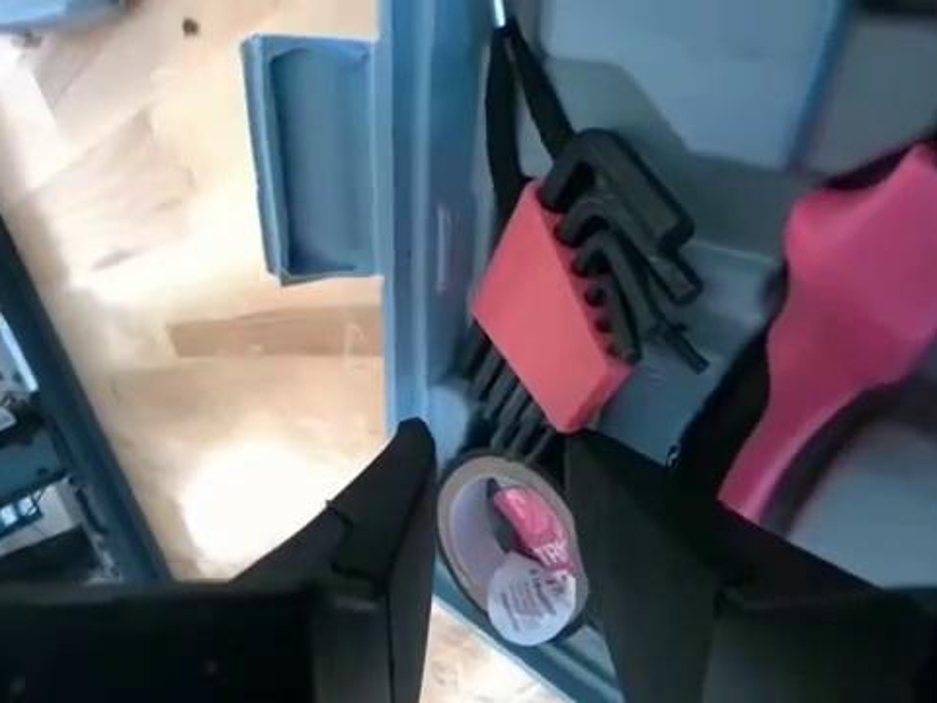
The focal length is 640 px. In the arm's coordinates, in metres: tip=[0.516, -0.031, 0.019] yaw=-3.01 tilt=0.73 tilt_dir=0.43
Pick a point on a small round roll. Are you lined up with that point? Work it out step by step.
Small round roll: pixel (502, 543)
Spot straight below the gripper: (552, 433)
Error right in the image ≈ -0.007 m
Error up in the image ≈ -0.032 m
Image right, in the arm's axes = (cos(yaw), sin(yaw)) = (cos(-3.01), sin(-3.01)) = (-0.991, -0.131)
Image up, in the arm's axes = (-sin(yaw), cos(yaw)) = (0.131, -0.991)
Move = error right · image right + error up · image up = -0.007 · (-0.991, -0.131) + (-0.032) · (0.131, -0.991) = (0.003, 0.033) m
New position = tip + move = (0.516, -0.031) + (0.003, 0.033) = (0.519, 0.002) m
Distance to move = √(0.003² + 0.033²) = 0.033 m
Lined up (within 0.02 m)? 0.033 ≥ 0.02, so no
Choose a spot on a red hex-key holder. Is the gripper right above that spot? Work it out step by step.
Red hex-key holder: pixel (570, 293)
Spot straight below the gripper: (552, 433)
Error right in the image ≈ 0.002 m
Error up in the image ≈ 0.029 m
Image right, in the arm's axes = (cos(yaw), sin(yaw)) = (cos(-3.01), sin(-3.01)) = (-0.991, -0.131)
Image up, in the arm's axes = (-sin(yaw), cos(yaw)) = (0.131, -0.991)
Move = error right · image right + error up · image up = 0.002 · (-0.991, -0.131) + 0.029 · (0.131, -0.991) = (0.002, -0.029) m
New position = tip + move = (0.516, -0.031) + (0.002, -0.029) = (0.518, -0.060) m
Distance to move = √(0.002² + (-0.029)²) = 0.029 m
Lined up (within 0.02 m)? 0.029 ≥ 0.02, so no
